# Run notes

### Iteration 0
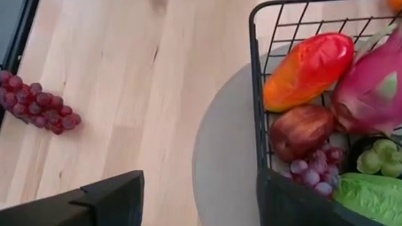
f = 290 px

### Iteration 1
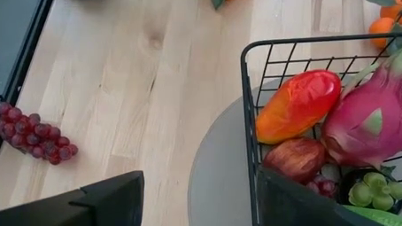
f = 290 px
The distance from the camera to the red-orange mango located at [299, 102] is 0.33 m.
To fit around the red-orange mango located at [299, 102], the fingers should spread 0.06 m.
